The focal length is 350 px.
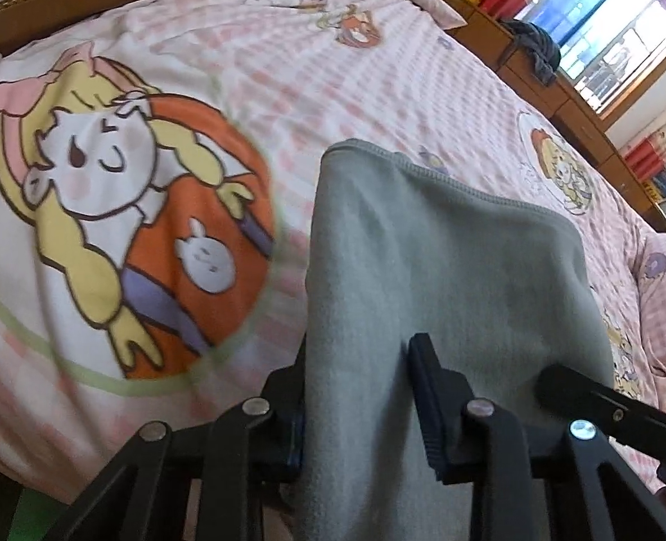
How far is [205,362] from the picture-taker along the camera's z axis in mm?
163

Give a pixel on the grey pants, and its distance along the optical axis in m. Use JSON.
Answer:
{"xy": [435, 274], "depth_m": 0.146}

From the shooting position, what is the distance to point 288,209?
247 mm

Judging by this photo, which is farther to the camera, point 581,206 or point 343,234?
point 581,206

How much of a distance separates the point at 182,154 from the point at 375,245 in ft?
0.527

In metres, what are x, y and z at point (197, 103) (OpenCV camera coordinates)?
(-0.116, -0.136, 0.246)

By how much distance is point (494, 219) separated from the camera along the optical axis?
164 mm

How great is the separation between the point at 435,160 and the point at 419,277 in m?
0.351

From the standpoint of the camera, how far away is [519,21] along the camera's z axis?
5.228 ft

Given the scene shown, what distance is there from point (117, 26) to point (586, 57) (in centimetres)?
324.1

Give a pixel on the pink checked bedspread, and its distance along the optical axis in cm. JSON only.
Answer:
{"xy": [406, 55], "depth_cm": 62.8}

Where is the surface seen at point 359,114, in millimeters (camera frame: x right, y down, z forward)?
(31, -193, 395)

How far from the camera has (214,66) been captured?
265 mm

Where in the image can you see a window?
(598, 10)

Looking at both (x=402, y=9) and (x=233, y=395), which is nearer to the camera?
(x=233, y=395)

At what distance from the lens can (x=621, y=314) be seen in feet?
1.919

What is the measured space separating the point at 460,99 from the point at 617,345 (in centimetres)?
63.6

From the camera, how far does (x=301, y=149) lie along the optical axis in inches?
11.37

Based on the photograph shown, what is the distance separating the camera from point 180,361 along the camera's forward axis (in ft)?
0.514
